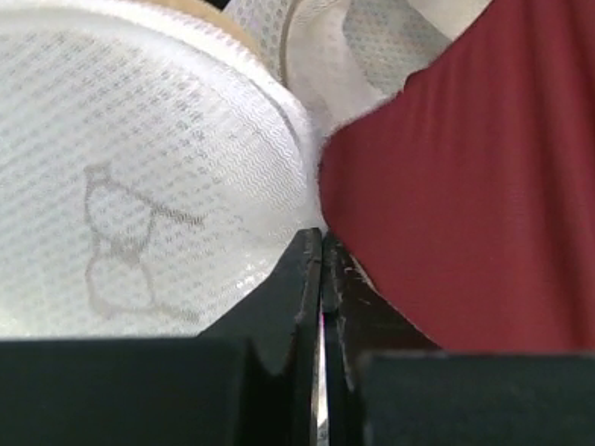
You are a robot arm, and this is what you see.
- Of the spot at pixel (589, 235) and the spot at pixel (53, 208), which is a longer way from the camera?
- the spot at pixel (53, 208)
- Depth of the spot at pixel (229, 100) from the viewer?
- 16 centimeters
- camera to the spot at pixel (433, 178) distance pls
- 17 centimeters
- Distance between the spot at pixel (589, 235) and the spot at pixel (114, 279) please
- 14 centimeters
